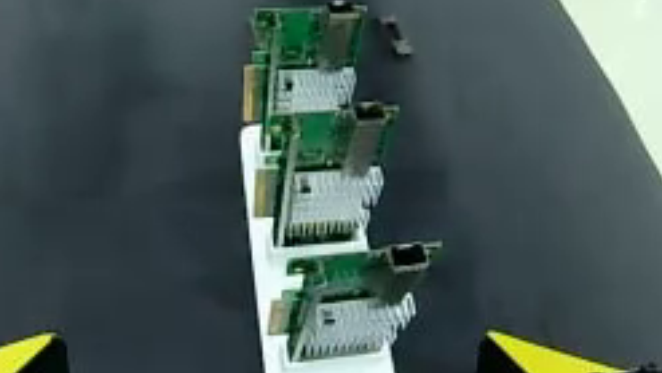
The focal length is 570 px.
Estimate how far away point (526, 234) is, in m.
0.398
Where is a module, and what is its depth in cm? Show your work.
Location: (320, 178)
Endpoints: (258, 174), (381, 174)
Span in the image = 381 - 258 = 123 px
Physical span ≈ 6.5 cm
Depth = focal length × physical span / span in the image = 570 × 6.5 / 123 = 30.1 cm
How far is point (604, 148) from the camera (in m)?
0.453
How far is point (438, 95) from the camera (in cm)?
47.8
